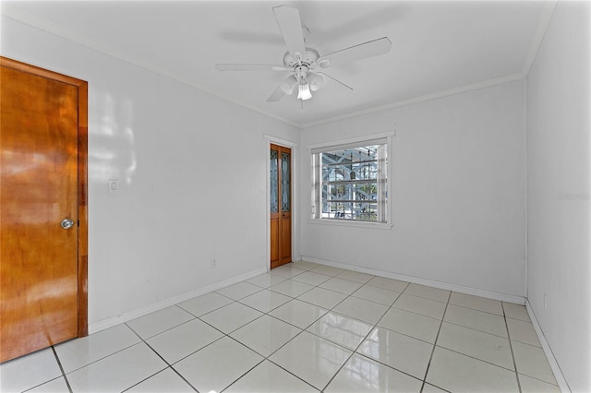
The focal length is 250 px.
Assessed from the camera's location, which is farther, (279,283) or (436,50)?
(279,283)

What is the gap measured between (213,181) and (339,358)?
2466 millimetres

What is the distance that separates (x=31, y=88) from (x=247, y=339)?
2.69 m

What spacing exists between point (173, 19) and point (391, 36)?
1815mm

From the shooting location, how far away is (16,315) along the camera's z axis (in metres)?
1.94

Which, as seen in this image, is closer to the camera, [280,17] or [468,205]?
[280,17]

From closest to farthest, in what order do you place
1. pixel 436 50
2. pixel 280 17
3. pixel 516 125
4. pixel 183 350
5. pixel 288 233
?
pixel 280 17 < pixel 183 350 < pixel 436 50 < pixel 516 125 < pixel 288 233

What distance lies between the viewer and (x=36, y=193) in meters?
2.03

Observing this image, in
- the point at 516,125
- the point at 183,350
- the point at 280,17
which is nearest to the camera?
the point at 280,17

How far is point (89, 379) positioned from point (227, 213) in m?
2.13

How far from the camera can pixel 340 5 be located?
6.03 ft

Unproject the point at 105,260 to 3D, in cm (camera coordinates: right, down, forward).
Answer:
(-178, 60, 237)

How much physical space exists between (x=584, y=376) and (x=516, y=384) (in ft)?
1.41

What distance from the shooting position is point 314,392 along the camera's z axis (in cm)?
160

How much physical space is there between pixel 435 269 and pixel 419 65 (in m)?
2.58

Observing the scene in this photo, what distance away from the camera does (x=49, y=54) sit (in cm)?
208

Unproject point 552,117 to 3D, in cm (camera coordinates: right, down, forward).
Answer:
(196, -60, 192)

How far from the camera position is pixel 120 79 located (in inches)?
97.6

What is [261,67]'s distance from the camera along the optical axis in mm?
2121

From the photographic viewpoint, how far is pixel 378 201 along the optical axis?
4039 millimetres

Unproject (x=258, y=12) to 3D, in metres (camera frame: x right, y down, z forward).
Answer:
(-0.28, -1.39, 1.91)

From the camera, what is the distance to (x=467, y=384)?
1654 millimetres

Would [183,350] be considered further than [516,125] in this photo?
No
